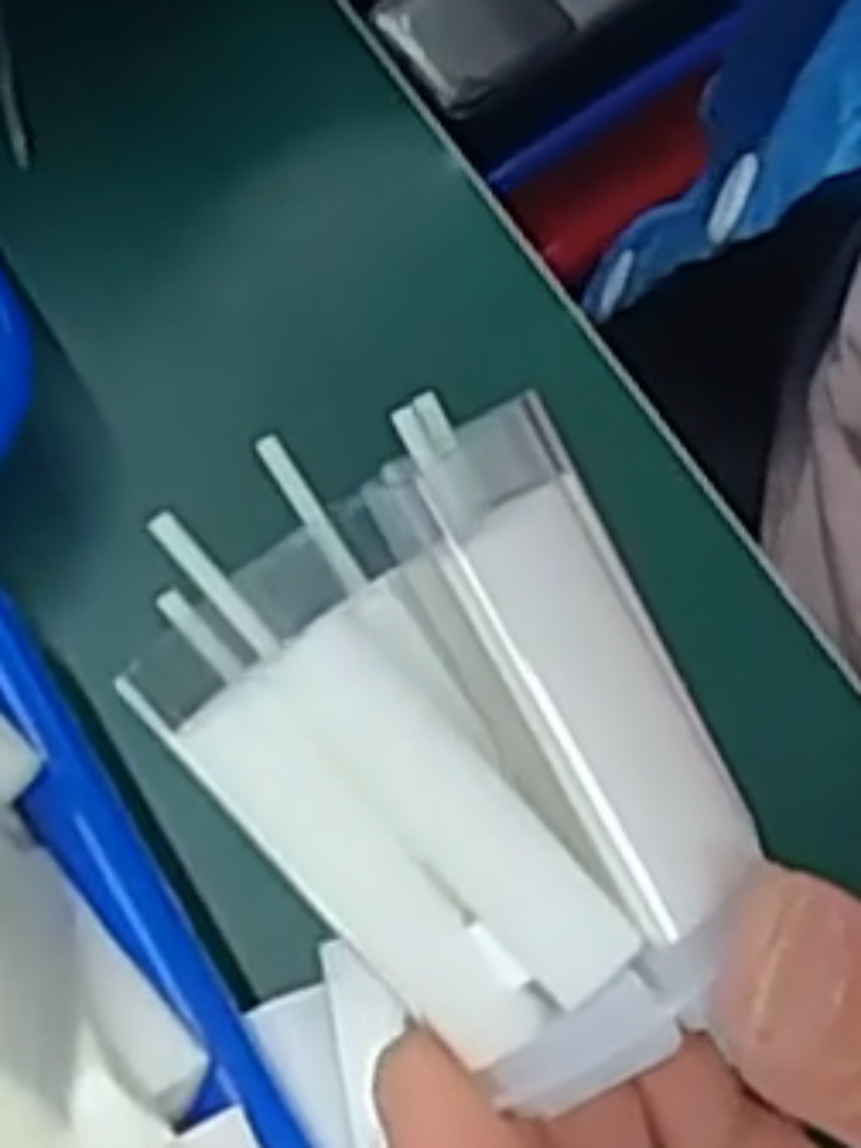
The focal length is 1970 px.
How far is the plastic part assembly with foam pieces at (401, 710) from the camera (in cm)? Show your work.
Edge pixels: (269, 433), (609, 1086)
Actual size ≈ 7.8 cm
Apparent size = √((609 − 269)² + (1086 − 433)²) = 736 px
Depth = focal length × actual size / apparent size = 1970 × 7.8 / 736 = 20.9 cm
